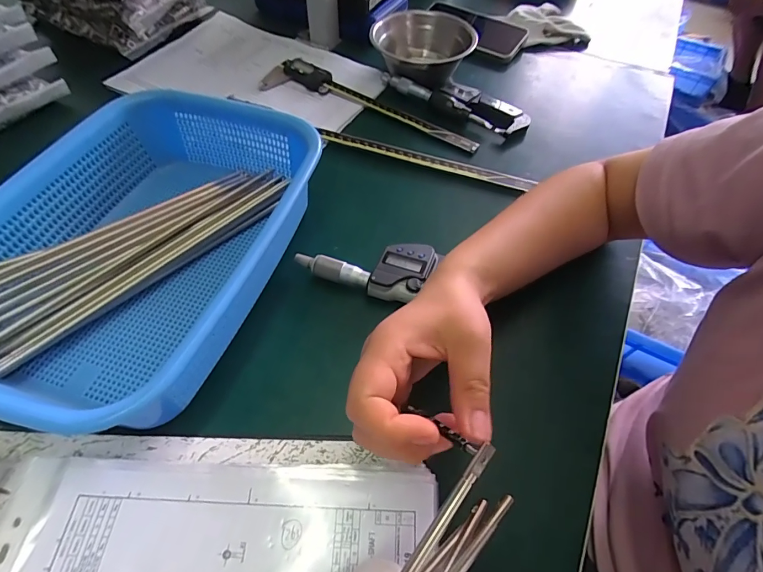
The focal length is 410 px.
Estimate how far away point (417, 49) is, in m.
0.505
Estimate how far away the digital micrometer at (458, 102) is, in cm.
50.1
